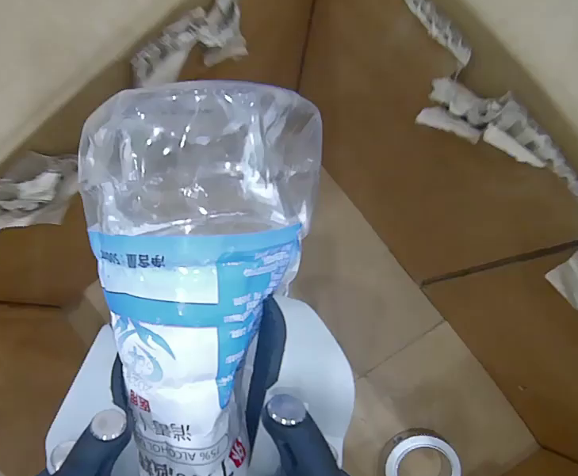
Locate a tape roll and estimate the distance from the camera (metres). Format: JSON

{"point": [421, 468], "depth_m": 0.269}

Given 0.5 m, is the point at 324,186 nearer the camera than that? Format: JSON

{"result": true}

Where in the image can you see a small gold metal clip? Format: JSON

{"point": null}

